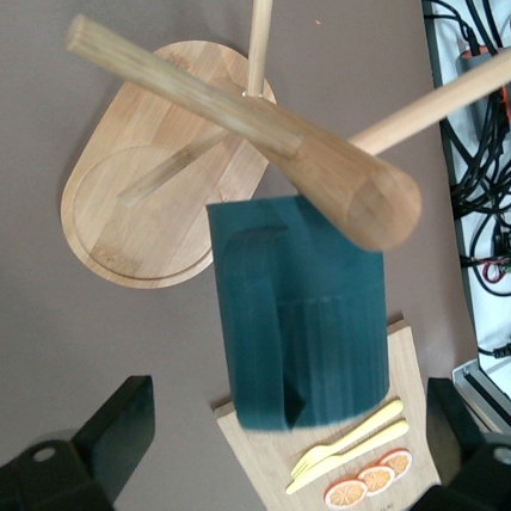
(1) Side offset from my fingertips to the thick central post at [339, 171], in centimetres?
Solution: About 1.6 centimetres right, I think.
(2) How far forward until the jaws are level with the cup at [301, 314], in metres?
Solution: 0.009 metres forward.
